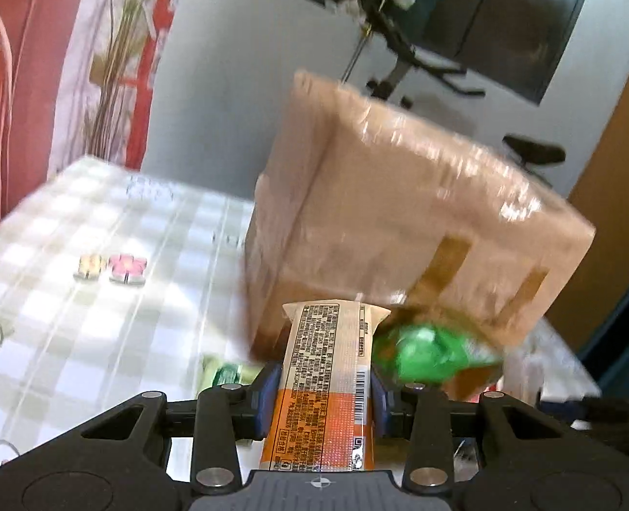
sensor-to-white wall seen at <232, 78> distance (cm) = 122.3
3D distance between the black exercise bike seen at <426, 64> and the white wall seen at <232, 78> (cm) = 69.9
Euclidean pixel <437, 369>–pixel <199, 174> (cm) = 133.4
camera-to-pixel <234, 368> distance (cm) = 27.2
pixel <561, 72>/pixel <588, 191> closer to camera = pixel <588, 191>
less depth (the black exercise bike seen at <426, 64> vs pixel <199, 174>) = black exercise bike seen at <426, 64>
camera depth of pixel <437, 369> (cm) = 22.9
